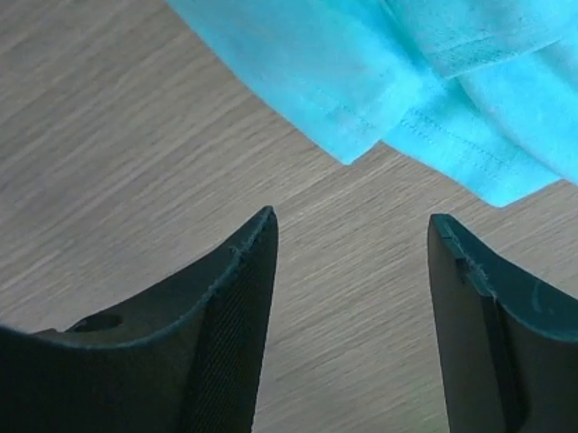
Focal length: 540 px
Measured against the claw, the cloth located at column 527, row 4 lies right.
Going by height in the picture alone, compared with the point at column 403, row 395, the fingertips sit higher.
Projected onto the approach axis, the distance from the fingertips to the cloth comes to 4.0 centimeters.
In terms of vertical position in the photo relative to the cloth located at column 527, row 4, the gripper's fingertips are further down.
